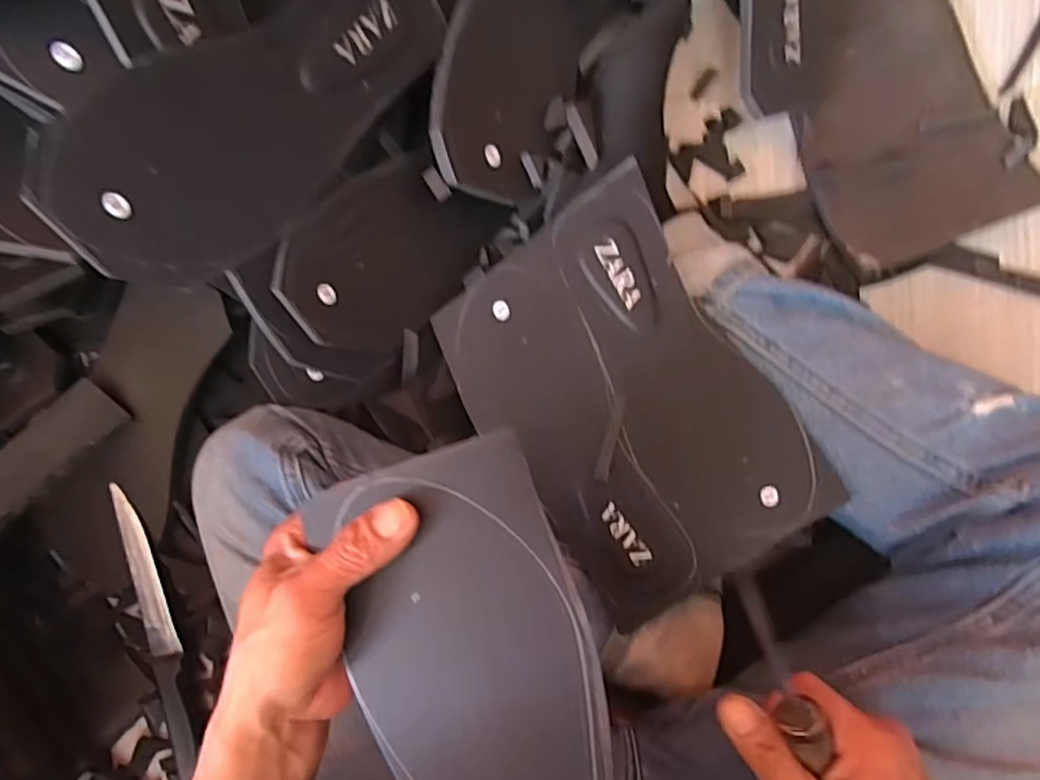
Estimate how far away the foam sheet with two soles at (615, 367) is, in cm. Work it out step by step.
Endpoints: (522, 243), (735, 574)
True span: about 26.9 cm
Apparent span = sqrt((735 - 522)^2 + (574 - 243)^2) = 394 px
Focal length: about 610 px
Depth = focal length * true span / apparent span = 610 * 26.9 / 394 = 41.6 cm
